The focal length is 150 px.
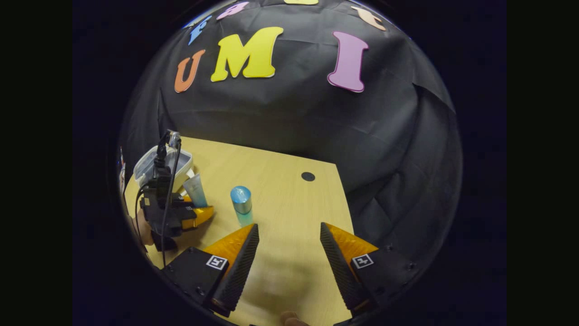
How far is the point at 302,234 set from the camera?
0.366 meters

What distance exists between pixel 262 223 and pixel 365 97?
658 mm

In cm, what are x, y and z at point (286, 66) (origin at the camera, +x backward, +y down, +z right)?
(-43.4, -49.3, -0.2)

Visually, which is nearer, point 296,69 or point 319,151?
point 296,69

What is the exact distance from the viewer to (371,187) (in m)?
0.790

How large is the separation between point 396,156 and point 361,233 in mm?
643

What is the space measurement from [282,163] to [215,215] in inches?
14.48

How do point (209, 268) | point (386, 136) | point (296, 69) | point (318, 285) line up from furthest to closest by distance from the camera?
point (386, 136) → point (296, 69) → point (318, 285) → point (209, 268)

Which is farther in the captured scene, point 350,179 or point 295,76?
point 350,179

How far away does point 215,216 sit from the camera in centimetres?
37.0

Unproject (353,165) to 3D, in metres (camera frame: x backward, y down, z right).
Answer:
(-0.710, -0.064, 0.341)

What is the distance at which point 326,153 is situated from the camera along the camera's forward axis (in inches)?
26.96

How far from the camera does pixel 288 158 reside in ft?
2.184

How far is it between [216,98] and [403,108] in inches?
34.68

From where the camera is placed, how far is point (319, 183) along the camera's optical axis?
55.1cm

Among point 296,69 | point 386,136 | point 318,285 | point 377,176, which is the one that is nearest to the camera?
point 318,285

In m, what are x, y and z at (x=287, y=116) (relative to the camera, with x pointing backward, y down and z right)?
(-0.589, -0.292, 0.002)

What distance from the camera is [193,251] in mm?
75

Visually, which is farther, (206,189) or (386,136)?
(386,136)

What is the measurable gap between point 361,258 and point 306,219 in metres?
0.346

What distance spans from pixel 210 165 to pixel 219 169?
0.057m

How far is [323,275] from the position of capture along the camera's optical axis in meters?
0.272

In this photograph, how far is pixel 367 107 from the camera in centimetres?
50.3
